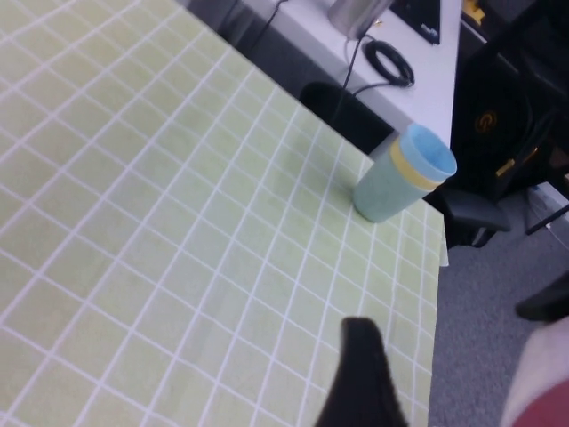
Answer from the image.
Tell me the distance between the camera and the blue-green tumbler at (402,174). Measure in centimetres. -> approximately 58.8 centimeters
Tell me the distance between the camera and the surface at (212,144). Measure in centimetres. -> approximately 56.8 centimeters
Tell me the distance between the camera and the surface at (4,342). Measure in centimetres. -> approximately 33.2 centimeters
